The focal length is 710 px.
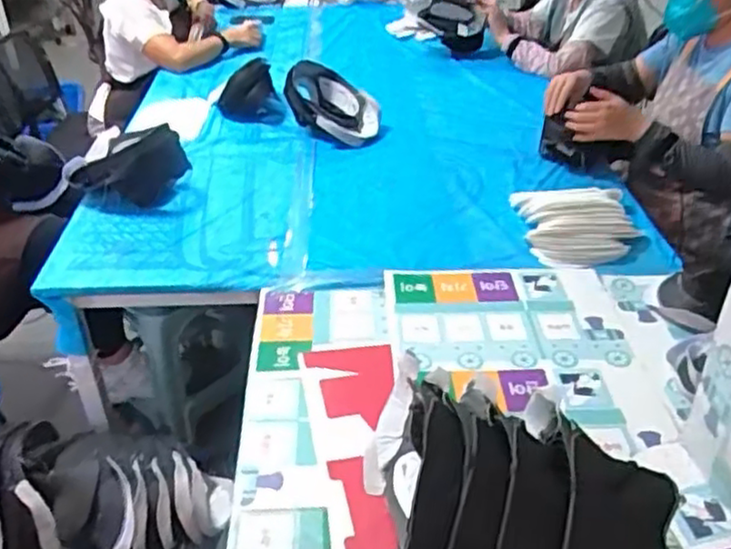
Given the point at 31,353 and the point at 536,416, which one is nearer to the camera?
the point at 536,416

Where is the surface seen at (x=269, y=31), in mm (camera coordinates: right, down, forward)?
(-351, -890, 2616)

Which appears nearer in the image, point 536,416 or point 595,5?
point 536,416

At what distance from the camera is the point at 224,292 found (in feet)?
4.299

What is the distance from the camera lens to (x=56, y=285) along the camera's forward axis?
1.283 metres

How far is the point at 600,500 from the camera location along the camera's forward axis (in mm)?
795

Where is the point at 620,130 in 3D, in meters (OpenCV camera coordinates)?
(0.580, -0.328, 1.626)

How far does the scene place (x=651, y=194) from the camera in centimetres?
179.8

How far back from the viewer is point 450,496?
80.8 centimetres

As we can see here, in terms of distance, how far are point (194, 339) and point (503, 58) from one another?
1367mm

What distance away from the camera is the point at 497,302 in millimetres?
1260

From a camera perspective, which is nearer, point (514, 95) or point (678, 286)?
point (678, 286)

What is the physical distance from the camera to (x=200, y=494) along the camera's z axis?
1.202 m

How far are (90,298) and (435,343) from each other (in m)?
0.654

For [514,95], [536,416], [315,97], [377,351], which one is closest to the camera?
[536,416]

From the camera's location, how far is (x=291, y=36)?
8.328 ft

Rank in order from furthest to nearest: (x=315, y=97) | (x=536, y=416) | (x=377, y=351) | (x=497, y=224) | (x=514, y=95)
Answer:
(x=514, y=95) → (x=315, y=97) → (x=497, y=224) → (x=377, y=351) → (x=536, y=416)

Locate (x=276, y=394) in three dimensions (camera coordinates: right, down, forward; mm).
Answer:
(-134, 182, 1080)

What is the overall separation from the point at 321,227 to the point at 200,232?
0.290 metres

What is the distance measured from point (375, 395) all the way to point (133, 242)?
0.654 metres

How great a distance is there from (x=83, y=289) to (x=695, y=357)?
104.9 cm

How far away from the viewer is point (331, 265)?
135.9cm

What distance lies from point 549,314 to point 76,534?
0.869 meters
